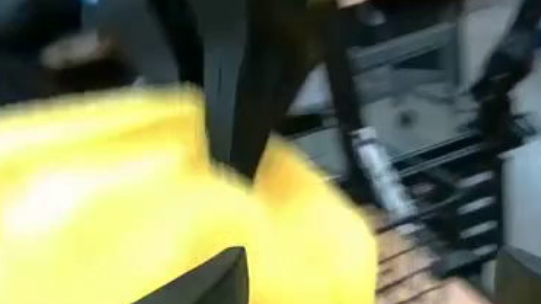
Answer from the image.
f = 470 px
Say the depth of the towel seen at column 82, row 264. Give it in millimeters. No need to be exact.
=> 115 mm
In the gripper frame, what is the left/right and up/down move toward the towel seen at column 82, row 264 in millimeters? No need to be exact.
=> left by 71 mm and up by 0 mm
